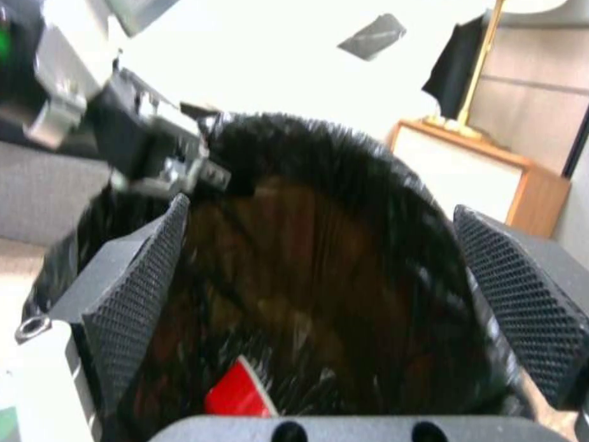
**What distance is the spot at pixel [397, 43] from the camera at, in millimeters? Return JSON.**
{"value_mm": 1039}

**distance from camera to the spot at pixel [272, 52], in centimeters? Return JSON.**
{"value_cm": 70.6}

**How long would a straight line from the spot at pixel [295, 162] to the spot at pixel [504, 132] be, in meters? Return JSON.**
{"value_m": 1.038}

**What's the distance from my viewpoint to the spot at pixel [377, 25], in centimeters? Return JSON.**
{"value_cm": 94.2}

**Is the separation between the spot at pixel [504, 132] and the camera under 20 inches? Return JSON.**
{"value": false}

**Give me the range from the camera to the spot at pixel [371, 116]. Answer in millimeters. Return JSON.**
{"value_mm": 934}

